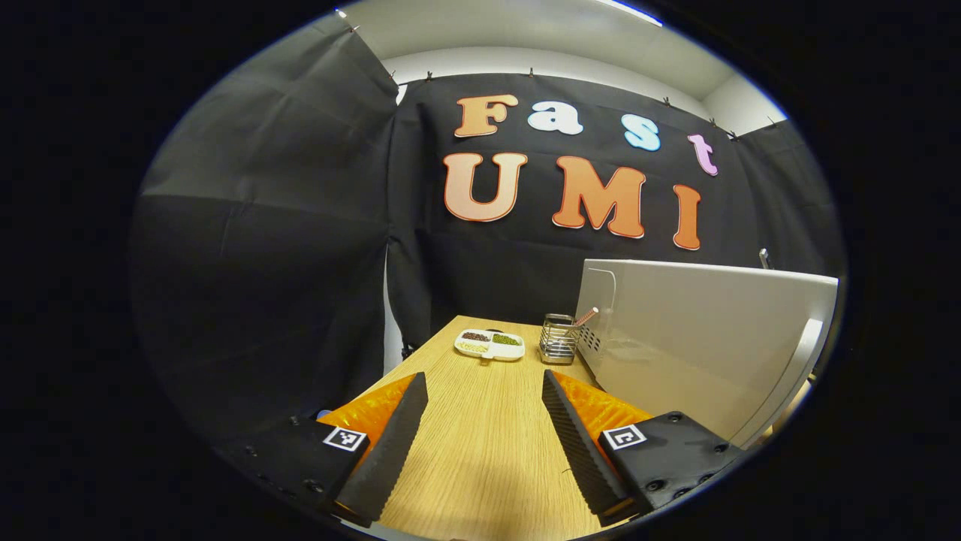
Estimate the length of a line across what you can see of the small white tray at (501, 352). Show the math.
Physical size ~ 16.4 cm
Edge pixels: (454, 341), (524, 349)
Size in pixels = sqrt((524 - 454)**2 + (349 - 341)**2) = 70 px
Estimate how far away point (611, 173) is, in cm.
75.0
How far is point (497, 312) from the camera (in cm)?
89.8
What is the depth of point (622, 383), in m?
0.289
